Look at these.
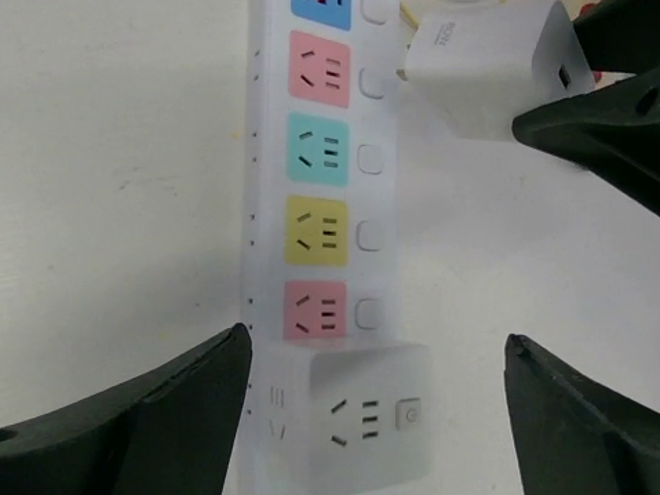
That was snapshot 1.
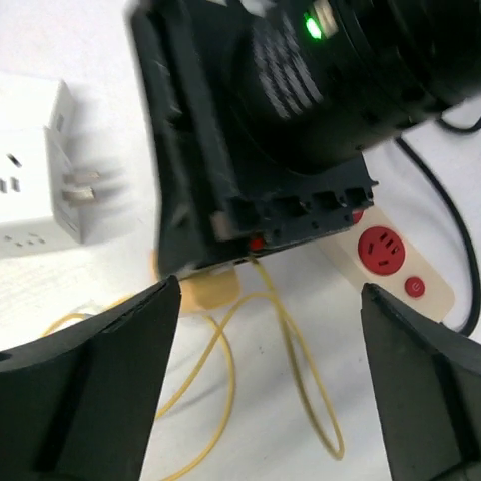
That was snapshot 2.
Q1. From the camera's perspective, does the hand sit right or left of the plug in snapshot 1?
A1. left

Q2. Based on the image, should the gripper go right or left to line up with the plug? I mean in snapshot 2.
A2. left

